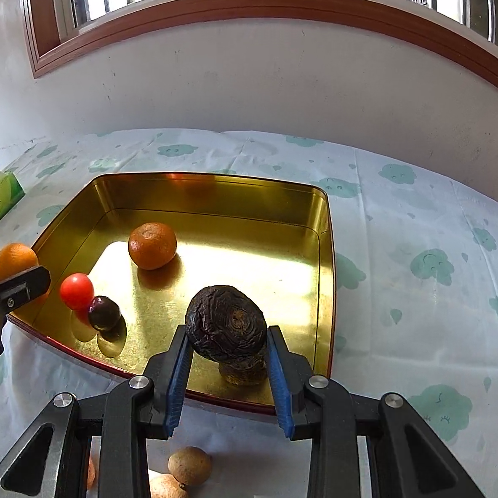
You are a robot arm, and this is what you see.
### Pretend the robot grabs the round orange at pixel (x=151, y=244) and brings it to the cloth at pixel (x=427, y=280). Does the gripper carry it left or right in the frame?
right

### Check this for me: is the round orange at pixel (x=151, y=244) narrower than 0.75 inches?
no

